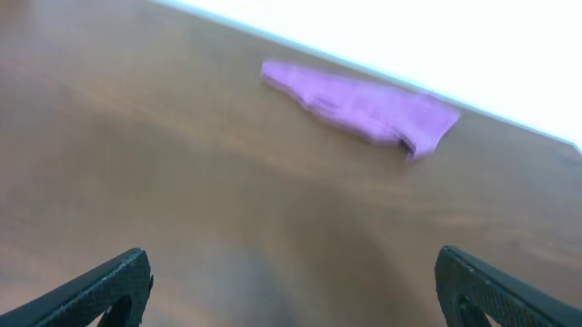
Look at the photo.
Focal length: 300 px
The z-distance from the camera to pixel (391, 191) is 36.8 cm.
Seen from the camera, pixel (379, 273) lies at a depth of 28.1 cm.
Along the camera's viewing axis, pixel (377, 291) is 26.8 cm out.
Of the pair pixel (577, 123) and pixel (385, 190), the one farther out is pixel (577, 123).
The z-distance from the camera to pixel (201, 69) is 44.7 cm.
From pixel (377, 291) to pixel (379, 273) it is 1.8 cm.
